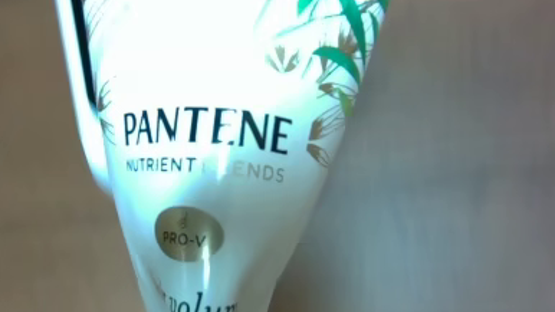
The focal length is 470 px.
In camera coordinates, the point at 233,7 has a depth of 88 mm.
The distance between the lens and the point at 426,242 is 242 mm.
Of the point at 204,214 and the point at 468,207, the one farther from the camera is the point at 468,207.
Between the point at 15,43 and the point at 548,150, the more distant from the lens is the point at 15,43.
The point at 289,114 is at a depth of 90 mm.
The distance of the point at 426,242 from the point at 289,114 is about 174 mm.
